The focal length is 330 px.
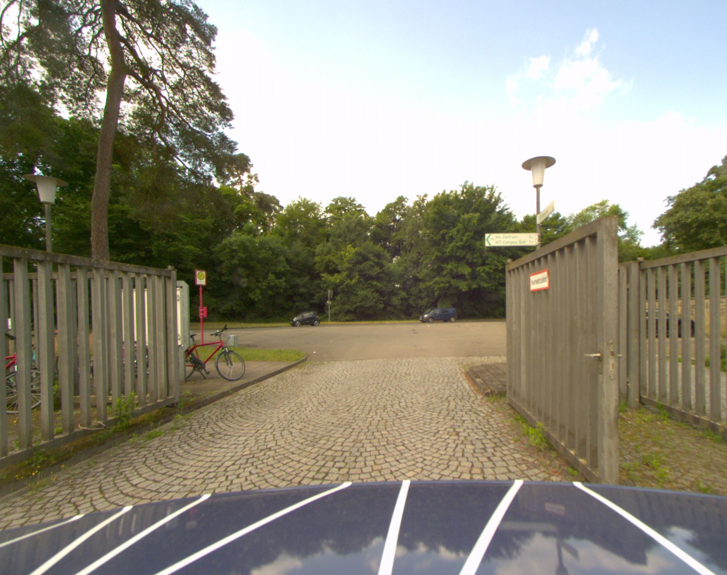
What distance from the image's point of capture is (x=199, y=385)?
26.4 ft

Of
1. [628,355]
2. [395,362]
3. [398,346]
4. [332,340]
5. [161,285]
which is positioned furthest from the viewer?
[332,340]

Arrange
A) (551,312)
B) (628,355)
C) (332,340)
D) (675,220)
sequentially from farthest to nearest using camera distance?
(675,220), (332,340), (628,355), (551,312)

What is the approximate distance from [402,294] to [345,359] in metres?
36.7

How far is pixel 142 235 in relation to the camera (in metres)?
33.9

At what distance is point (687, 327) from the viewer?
3652mm

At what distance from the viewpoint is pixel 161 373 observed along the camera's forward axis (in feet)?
18.2

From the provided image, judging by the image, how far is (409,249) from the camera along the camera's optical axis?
57949 mm

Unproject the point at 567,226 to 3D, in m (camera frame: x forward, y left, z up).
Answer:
(48.06, -31.21, 9.49)

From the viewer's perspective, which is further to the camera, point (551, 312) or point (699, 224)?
point (699, 224)

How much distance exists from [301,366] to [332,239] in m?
40.5

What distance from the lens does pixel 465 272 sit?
41.6 metres

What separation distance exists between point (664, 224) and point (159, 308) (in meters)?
49.1

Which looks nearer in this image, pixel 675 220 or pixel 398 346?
pixel 398 346

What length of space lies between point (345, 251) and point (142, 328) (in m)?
43.2

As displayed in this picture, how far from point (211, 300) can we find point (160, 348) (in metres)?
39.1

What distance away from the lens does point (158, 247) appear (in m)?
35.1

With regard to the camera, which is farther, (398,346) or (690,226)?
(690,226)

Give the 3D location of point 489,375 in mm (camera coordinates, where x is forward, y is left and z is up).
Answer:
(7236, -2908, -2019)

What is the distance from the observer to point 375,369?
387 inches

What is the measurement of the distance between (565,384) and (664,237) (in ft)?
167

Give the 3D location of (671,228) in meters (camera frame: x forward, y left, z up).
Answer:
(35.42, -36.23, 7.06)

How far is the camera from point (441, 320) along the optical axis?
40766mm
